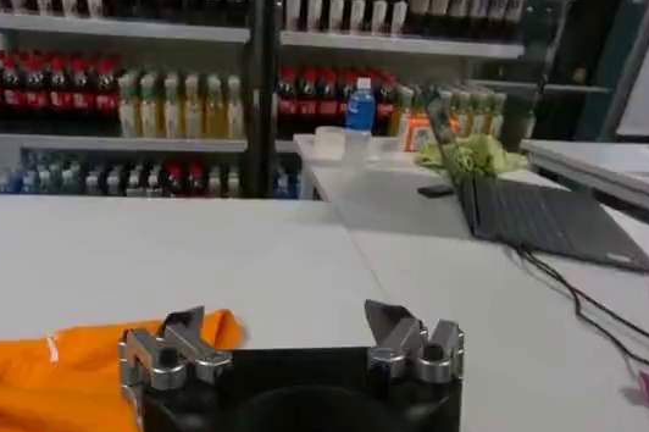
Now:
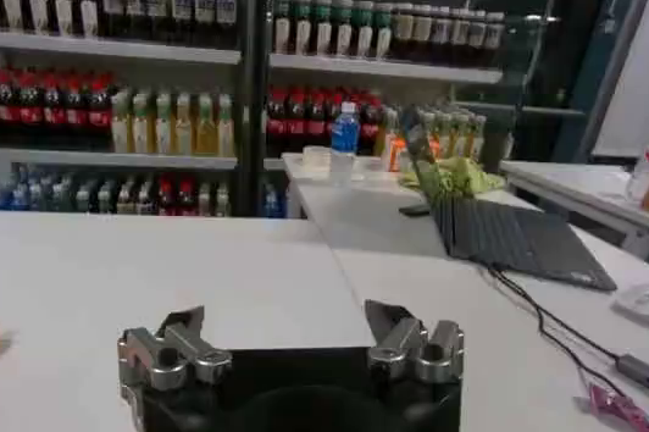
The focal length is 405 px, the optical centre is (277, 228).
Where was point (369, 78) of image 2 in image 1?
[382, 56]
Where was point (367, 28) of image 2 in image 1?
[382, 2]
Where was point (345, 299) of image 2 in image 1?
[363, 281]
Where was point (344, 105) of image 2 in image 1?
[360, 81]
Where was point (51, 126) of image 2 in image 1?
[58, 110]
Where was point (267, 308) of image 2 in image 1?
[283, 291]
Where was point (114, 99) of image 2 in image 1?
[120, 81]
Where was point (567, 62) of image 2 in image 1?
[592, 36]
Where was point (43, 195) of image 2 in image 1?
[52, 181]
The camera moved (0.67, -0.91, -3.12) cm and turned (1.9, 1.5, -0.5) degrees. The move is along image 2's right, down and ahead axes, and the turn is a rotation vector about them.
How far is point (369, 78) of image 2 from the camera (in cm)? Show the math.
Same point in image 1: (382, 56)
Lens distortion: small
With the camera's turn undone = (382, 56) rotated by (-1.9, -1.5, 0.5) degrees = (371, 74)
Shift in y = 74 - 78 = -4 px, too small to triangulate
Estimated depth: about 168.7 cm
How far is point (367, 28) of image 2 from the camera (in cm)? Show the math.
Same point in image 1: (382, 2)
Lens distortion: small
With the camera's turn undone = (382, 2) rotated by (-1.9, -1.5, 0.5) degrees = (371, 22)
Shift in y = 22 - 28 = -6 px, too small to triangulate
Estimated depth: about 138.7 cm
